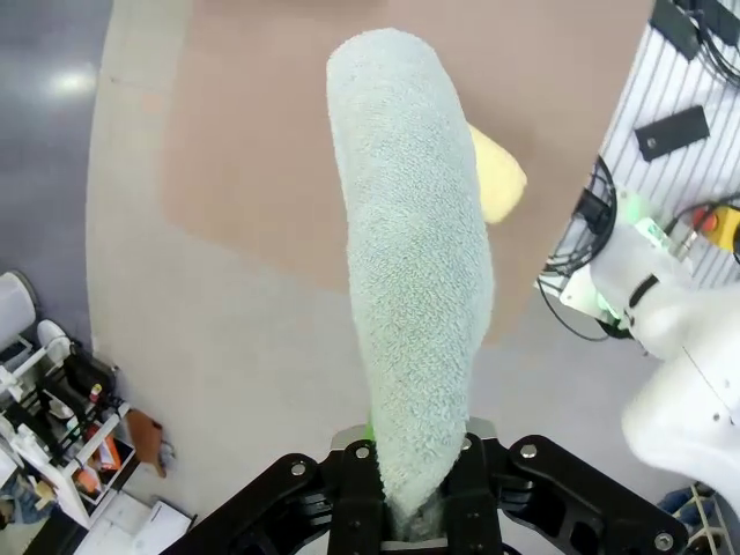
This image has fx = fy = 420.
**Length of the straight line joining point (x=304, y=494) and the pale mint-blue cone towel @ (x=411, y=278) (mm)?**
68

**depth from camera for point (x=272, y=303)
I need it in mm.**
1725

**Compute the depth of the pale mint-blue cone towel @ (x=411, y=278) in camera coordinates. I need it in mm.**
125

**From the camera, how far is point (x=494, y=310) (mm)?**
601

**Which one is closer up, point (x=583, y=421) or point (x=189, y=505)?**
point (x=583, y=421)

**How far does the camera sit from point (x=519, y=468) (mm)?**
97

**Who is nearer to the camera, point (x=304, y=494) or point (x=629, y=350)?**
point (x=304, y=494)

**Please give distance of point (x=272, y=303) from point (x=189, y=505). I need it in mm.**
2181

